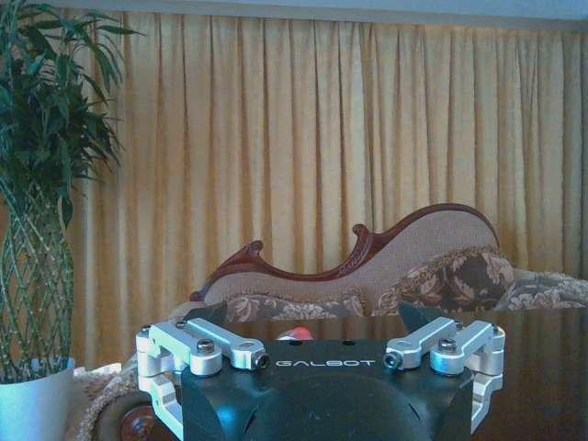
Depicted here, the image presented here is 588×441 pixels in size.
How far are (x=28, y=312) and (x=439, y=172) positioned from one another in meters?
2.59

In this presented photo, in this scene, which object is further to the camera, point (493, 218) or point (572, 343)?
point (493, 218)

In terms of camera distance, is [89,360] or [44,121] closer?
[44,121]

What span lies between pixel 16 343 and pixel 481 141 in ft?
9.92

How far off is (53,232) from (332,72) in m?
1.90

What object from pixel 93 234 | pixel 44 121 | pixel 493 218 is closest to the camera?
pixel 44 121

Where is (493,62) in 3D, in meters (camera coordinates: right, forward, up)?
(1.440, 2.603, 1.185)

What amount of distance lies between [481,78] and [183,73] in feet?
6.86

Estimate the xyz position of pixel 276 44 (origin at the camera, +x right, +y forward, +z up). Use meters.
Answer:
(-0.128, 2.397, 1.203)

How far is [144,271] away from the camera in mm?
2329

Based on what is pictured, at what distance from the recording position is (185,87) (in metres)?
2.33

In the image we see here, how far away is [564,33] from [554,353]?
10.181ft

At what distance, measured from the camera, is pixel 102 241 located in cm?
228.1

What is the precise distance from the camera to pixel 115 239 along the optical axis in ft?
7.51

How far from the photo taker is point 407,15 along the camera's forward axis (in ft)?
7.86

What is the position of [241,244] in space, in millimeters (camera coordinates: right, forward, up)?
(-353, 2362, -128)

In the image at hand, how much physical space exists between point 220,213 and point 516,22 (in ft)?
8.00

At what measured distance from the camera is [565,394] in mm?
423

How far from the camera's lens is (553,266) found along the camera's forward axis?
2.62m

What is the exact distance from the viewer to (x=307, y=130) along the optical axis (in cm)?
242.5

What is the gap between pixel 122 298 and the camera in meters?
2.28

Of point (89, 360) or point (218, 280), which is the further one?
point (89, 360)

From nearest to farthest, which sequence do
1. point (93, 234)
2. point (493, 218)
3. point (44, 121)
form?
1. point (44, 121)
2. point (93, 234)
3. point (493, 218)
